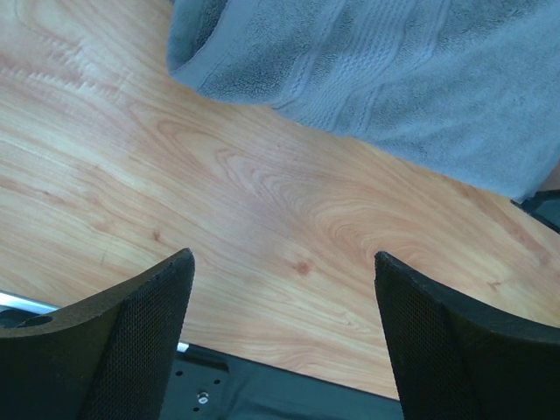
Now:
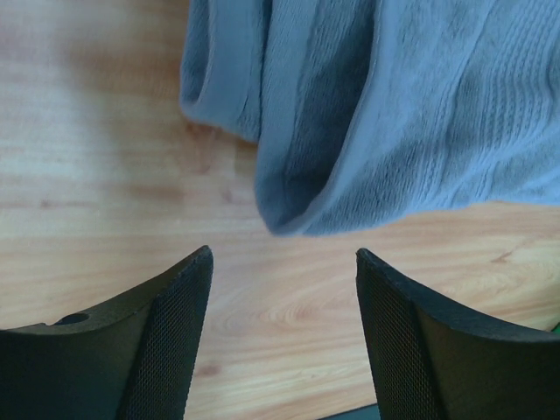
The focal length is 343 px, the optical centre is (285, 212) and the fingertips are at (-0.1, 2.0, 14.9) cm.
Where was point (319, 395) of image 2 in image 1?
[339, 350]
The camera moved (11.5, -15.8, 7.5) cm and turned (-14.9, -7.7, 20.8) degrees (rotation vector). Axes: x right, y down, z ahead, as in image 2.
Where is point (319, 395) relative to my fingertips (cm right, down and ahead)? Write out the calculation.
Match in image 1: (339, 350)
Lens distortion: small
Corrected for the turn = (339, 350) rotated by (14.9, 7.7, -20.8) degrees = (412, 224)
Parallax in y = 224 - 395 = -171 px
Pixels from centre = 224 - 212 = 12 px
Depth = (focal length · move down - pixels from centre · move ahead) / parallax = (343 · (-15.8) - 12 · 7.5) / (-171) = (-5419.4 - 90) / (-171) = -5509.4 / (-171) = 32.2 cm
Right of the camera ≈ 3.2 cm
Down from the camera ≈ 17.4 cm
Offset = (right, down, depth) - fingertips = (3.2, 17.4, 32.2) - (-0.1, 2.0, 14.9) = (3.3, 15.4, 17.3) cm
Between the fingers? no
